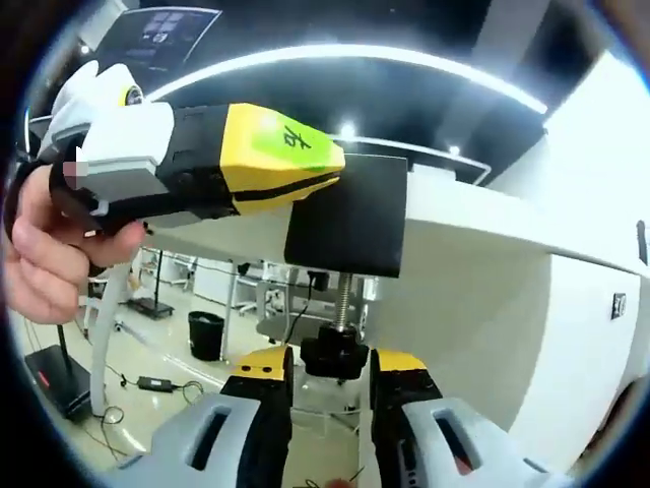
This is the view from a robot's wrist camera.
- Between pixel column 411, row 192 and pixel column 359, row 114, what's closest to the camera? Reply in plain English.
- It looks like pixel column 411, row 192 is nearer.
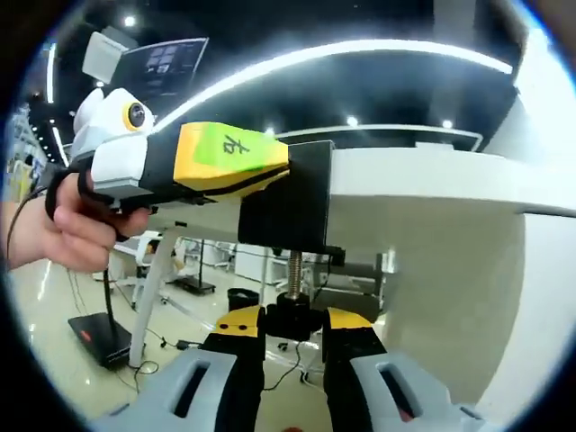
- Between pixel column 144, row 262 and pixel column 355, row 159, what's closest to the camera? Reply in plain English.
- It looks like pixel column 355, row 159 is nearer.
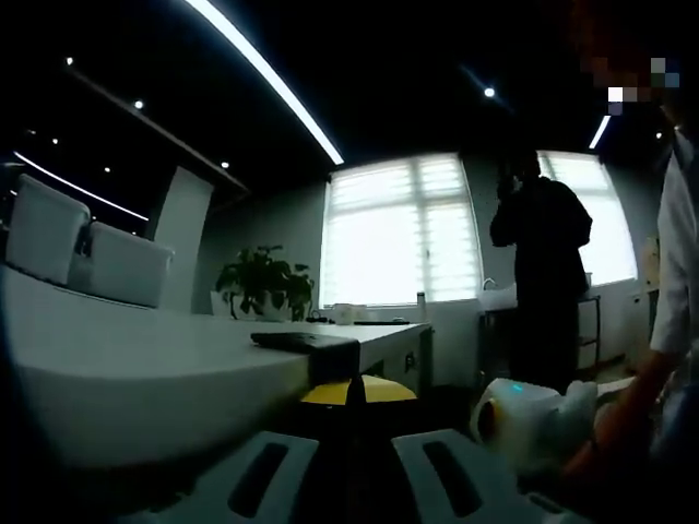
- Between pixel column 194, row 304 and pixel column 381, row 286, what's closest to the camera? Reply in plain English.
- It looks like pixel column 381, row 286 is nearer.
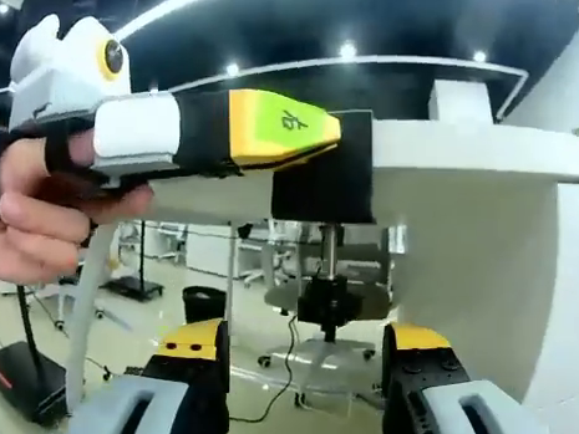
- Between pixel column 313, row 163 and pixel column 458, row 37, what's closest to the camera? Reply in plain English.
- It looks like pixel column 313, row 163 is nearer.
